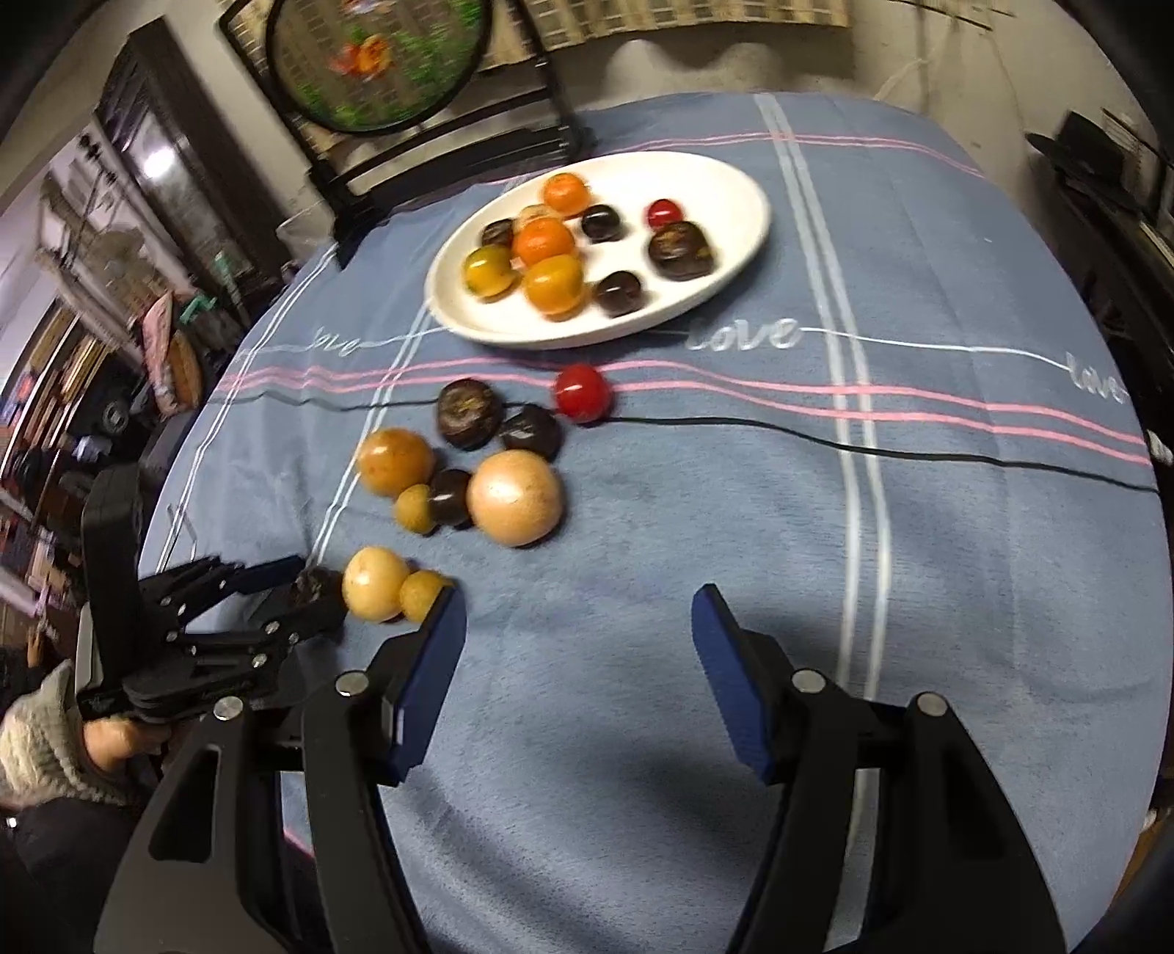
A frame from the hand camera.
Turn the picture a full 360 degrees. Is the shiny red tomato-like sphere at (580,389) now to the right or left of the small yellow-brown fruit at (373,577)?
right

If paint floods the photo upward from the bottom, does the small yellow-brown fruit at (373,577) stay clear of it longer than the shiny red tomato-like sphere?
no

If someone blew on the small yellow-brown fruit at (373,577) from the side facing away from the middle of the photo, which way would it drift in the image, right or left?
right

